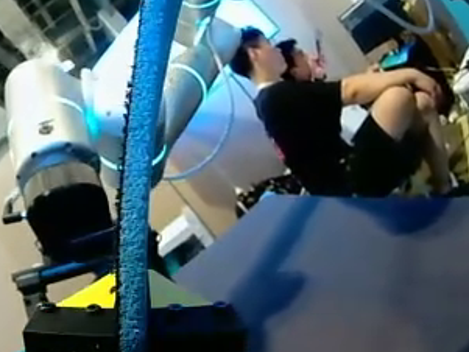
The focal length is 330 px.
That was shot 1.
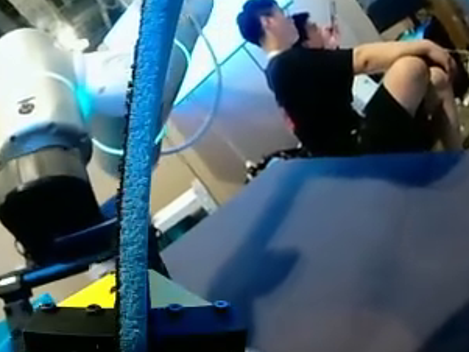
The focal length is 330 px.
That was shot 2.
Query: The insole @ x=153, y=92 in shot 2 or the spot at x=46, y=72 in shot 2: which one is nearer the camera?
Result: the insole @ x=153, y=92 in shot 2
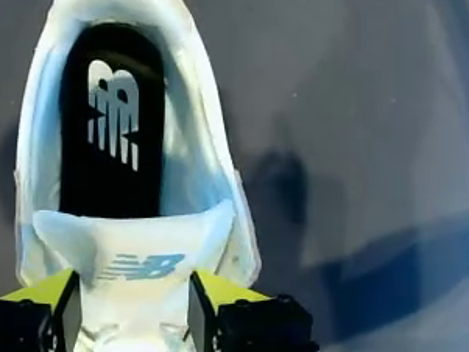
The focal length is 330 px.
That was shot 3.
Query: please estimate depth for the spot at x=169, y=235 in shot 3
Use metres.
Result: 0.11 m
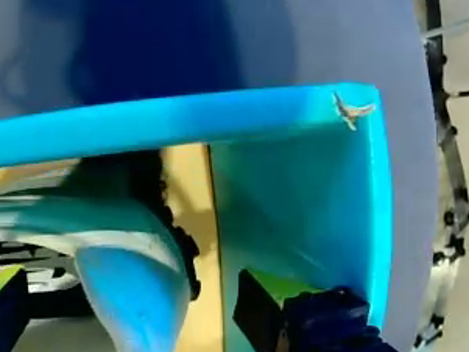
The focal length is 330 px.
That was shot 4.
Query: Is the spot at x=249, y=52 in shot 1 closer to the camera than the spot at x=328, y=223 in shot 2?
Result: no
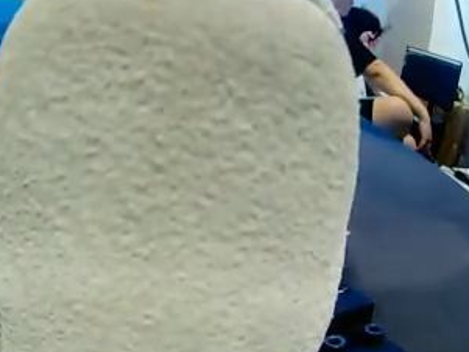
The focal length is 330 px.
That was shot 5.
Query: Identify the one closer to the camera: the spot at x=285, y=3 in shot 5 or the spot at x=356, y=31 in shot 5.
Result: the spot at x=285, y=3 in shot 5
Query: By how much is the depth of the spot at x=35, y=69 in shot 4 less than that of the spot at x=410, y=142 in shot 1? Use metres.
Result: 0.99 m
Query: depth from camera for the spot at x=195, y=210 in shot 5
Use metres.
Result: 0.04 m
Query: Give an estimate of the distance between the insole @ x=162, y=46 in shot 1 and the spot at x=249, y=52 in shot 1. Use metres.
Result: 1.41 m
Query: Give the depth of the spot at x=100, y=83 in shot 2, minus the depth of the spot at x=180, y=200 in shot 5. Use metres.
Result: 0.30 m
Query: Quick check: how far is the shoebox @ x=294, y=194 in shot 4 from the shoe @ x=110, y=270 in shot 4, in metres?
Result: 0.06 m
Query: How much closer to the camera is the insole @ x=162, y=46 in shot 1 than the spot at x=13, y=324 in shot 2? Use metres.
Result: 0.11 m
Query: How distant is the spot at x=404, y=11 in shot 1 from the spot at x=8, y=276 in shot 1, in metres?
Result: 3.51 m
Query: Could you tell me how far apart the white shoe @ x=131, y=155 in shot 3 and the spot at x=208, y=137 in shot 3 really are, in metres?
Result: 0.06 m
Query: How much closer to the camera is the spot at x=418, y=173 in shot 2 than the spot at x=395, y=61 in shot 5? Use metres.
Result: 1.97 m
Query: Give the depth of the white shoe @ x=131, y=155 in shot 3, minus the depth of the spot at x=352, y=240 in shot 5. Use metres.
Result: -0.05 m
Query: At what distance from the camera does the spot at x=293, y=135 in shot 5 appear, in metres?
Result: 0.05 m
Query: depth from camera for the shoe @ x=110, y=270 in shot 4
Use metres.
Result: 0.08 m
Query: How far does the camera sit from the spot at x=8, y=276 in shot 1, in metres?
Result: 2.04 m
